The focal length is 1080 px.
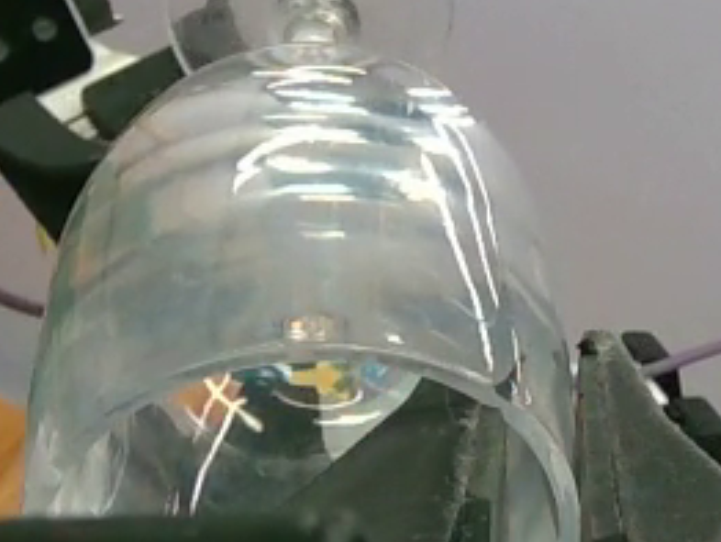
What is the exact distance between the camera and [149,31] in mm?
967

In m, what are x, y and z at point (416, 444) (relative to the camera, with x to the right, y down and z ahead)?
(0.005, 0.016, 0.099)

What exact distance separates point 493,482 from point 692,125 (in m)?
0.83

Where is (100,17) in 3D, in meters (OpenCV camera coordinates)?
(-0.093, -0.092, 0.407)

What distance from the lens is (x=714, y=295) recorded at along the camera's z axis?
2.993ft

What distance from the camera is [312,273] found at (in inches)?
4.73

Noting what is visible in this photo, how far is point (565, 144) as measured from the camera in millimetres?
902

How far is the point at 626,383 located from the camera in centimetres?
11.5

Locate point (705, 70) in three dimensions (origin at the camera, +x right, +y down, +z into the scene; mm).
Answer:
(282, -165, 846)

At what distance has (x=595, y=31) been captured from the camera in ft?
2.82

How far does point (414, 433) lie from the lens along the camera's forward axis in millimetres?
101

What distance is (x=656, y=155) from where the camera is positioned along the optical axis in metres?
0.88

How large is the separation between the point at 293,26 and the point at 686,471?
0.630 feet

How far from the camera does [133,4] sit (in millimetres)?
968
